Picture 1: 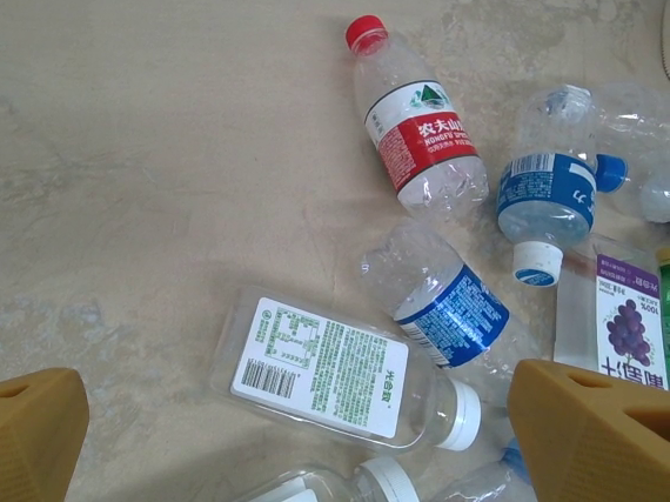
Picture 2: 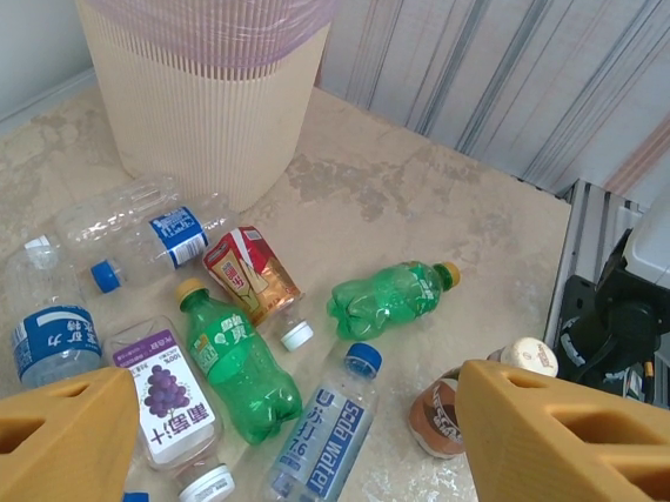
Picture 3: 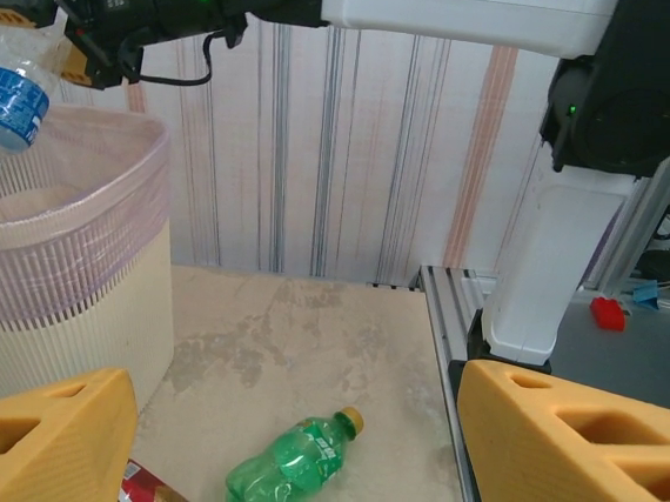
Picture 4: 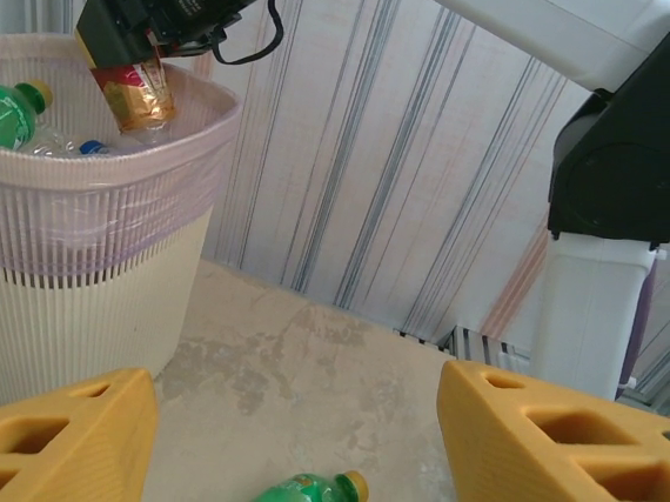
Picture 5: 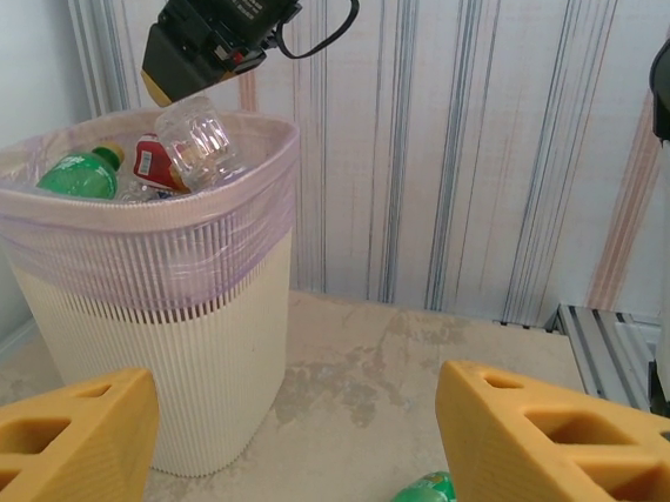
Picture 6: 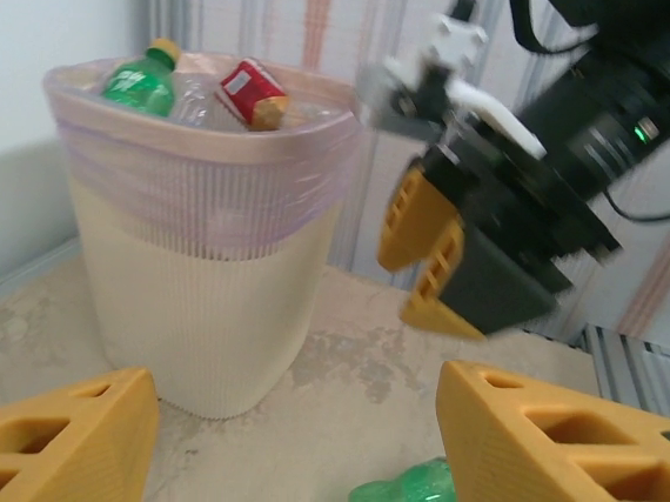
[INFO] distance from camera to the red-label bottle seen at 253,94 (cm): 47.2
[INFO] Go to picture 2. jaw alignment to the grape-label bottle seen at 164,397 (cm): 10.4 to the left, 22.4 down
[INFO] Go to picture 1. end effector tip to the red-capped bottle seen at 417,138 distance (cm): 24.6
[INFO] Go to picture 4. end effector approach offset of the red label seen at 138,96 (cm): 35.4
